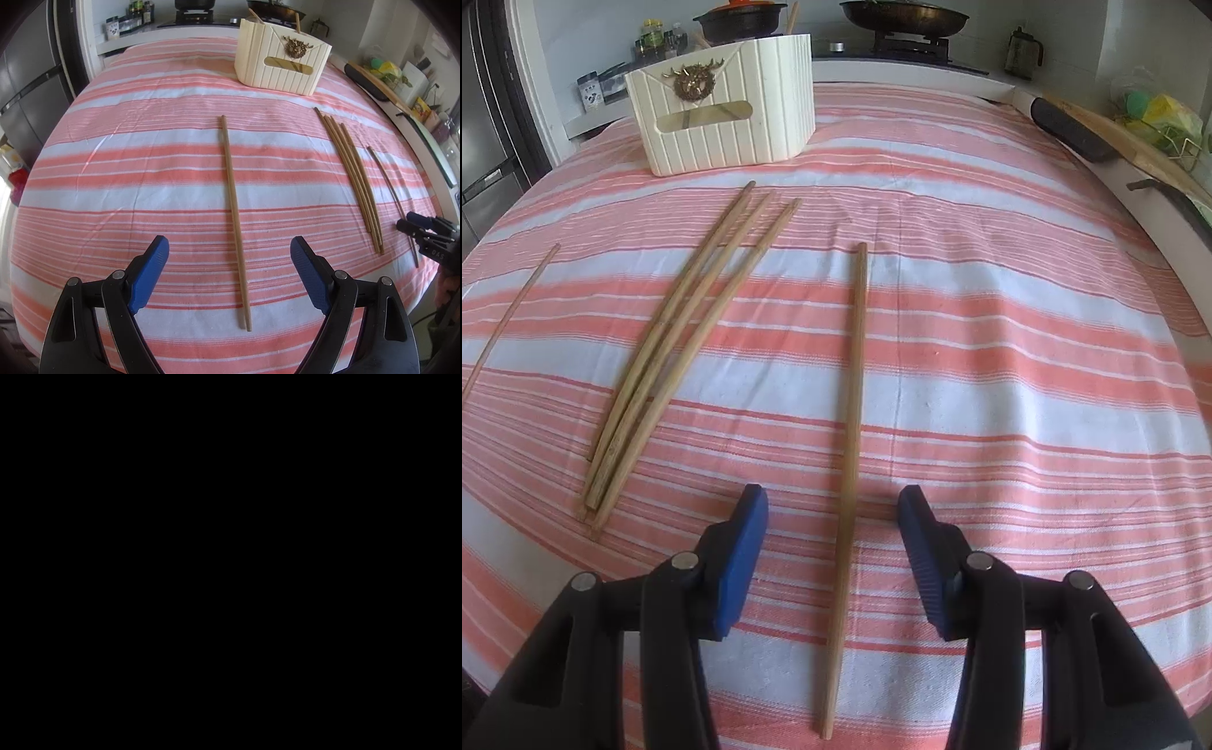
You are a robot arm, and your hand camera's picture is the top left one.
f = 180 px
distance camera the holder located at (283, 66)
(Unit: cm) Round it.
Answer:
25 cm
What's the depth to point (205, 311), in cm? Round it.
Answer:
11 cm
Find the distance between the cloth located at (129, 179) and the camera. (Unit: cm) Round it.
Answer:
16 cm
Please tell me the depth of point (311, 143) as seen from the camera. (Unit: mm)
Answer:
218 mm
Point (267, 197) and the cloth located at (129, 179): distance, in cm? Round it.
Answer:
14 cm
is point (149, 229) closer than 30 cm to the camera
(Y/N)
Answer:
Y
